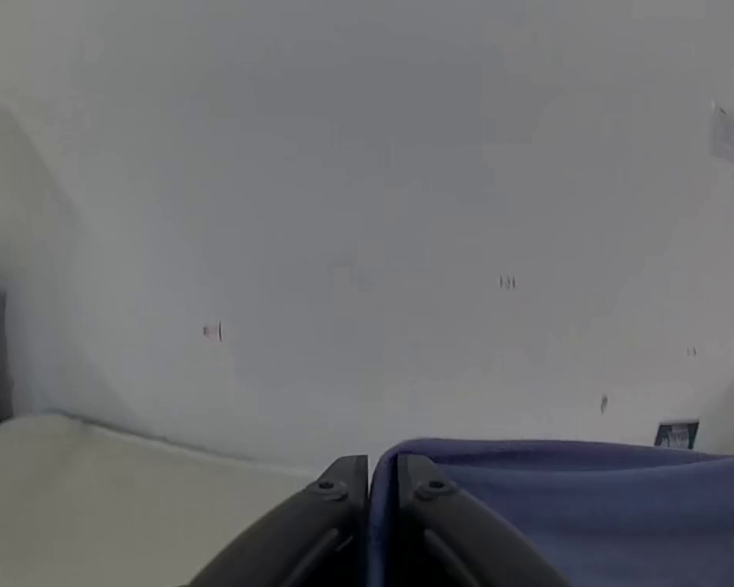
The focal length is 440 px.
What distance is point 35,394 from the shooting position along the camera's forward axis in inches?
40.50

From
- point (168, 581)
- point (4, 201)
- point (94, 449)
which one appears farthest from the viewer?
point (4, 201)

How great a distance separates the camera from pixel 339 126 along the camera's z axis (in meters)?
0.917

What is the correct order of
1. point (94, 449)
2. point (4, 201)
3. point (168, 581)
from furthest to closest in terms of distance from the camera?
point (4, 201)
point (94, 449)
point (168, 581)

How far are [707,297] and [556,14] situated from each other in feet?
2.862

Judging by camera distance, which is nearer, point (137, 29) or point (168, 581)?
point (168, 581)

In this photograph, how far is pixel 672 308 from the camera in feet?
3.283

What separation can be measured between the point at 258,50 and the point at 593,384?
1.164 meters

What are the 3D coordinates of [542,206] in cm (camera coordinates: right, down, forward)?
(40.6, -19.8, 95.1)

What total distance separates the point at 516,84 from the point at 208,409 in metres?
1.076

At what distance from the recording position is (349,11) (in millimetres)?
869

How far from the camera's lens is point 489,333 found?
3.291 feet

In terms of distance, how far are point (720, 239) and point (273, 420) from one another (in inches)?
51.25

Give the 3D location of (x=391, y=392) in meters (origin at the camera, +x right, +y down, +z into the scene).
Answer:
(0.056, 0.235, 1.025)

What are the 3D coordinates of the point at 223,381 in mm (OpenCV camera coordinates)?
(-347, 215, 1019)

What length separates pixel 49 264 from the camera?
96.7 cm

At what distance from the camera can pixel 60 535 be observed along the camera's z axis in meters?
0.541

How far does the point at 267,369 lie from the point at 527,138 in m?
0.807

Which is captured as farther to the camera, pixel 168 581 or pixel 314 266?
pixel 314 266

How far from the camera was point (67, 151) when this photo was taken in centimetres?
91.6

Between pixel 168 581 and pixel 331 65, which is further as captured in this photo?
pixel 331 65

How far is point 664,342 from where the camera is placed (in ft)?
3.340

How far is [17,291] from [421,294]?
109.3cm
